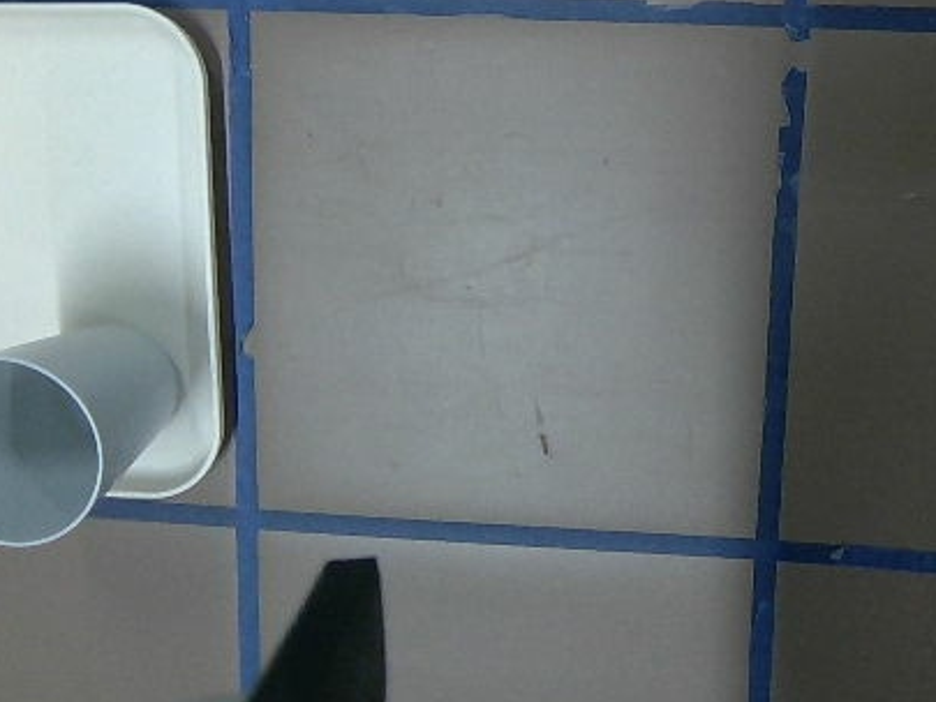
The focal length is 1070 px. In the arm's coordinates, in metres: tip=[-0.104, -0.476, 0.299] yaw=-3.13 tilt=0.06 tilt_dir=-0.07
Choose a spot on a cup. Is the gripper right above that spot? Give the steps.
Cup: at (31, 430)
Spot straight below the gripper: (694, 247)
Error right in the image ~ -0.289 m
Error up in the image ~ -0.074 m
Image right, in the arm's axes = (cos(yaw), sin(yaw)) = (cos(-3.13), sin(-3.13)) = (-1.000, -0.012)
Image up, in the arm's axes = (-sin(yaw), cos(yaw)) = (0.012, -1.000)
Move = error right * image right + error up * image up = -0.289 * (-1.000, -0.012) + (-0.074) * (0.012, -1.000) = (0.288, 0.077) m
New position = tip + move = (-0.104, -0.476) + (0.288, 0.077) = (0.184, -0.399) m
Length of the move = sqrt(0.288**2 + 0.077**2) = 0.298 m
Lined up (within 0.02 m)? 0.298 >= 0.02, so no
